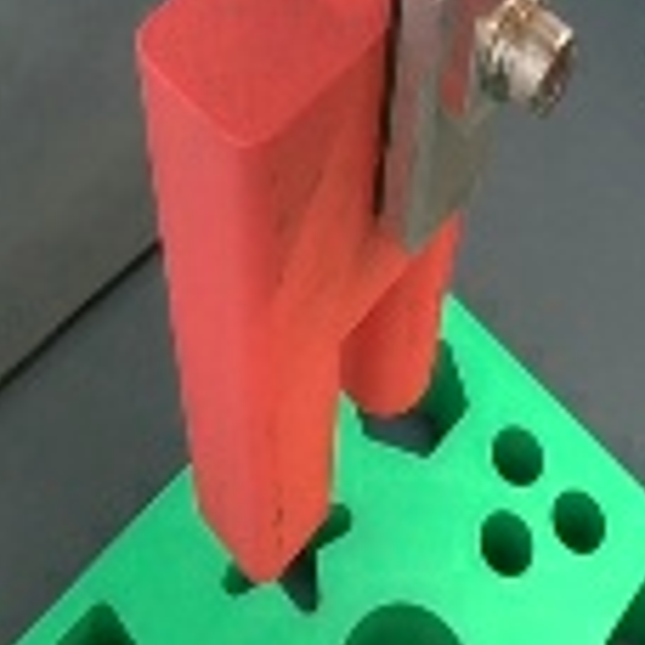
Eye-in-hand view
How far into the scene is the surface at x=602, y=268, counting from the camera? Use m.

0.488 m

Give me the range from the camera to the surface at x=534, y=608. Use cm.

34.8 cm

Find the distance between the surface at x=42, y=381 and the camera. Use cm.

44.6 cm

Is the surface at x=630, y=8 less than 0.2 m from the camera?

no

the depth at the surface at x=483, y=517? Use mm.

365 mm

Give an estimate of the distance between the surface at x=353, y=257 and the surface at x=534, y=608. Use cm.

23.3 cm

